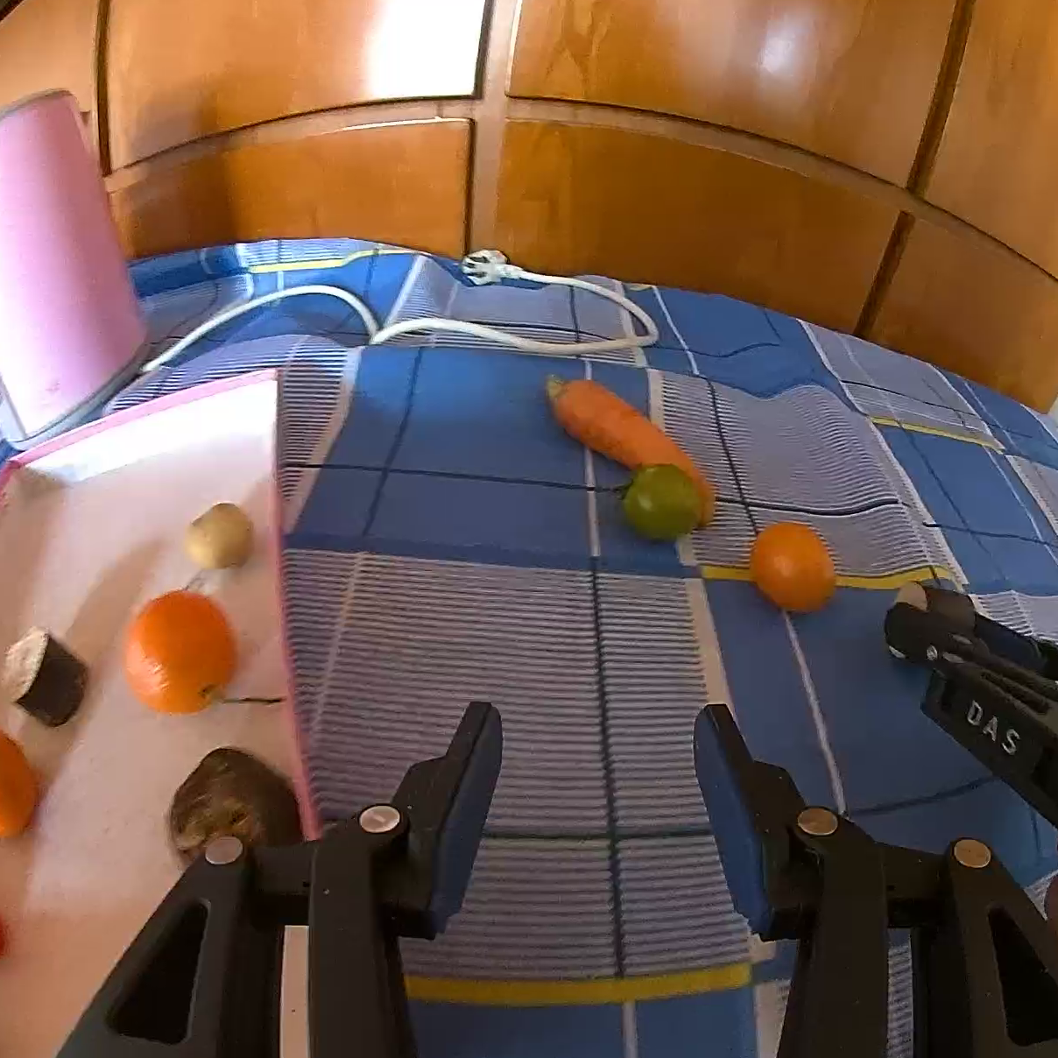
Would the carrot need a longer hook than the orange near [179, 653] to pull it in to the camera?
A) no B) yes
Answer: B
Switching this landscape shot to portrait by rotating it 90 degrees to the right, is the orange near [179, 653] above or below the carrot?
A) above B) below
Answer: A
Were both items moved onto the same ray from the camera without changing their distances, which would be the occluder, the carrot or the orange near [179, 653]?
A) the carrot B) the orange
Answer: B
If my eyes are on the carrot and I'm where the camera is, should I glance right or left to spot the orange near [179, 653]?
A) right B) left
Answer: B
If the items were numbered upward starting from the bottom of the picture, which of the orange near [179, 653] or the carrot gets the smaller number?
A) the carrot B) the orange
Answer: B
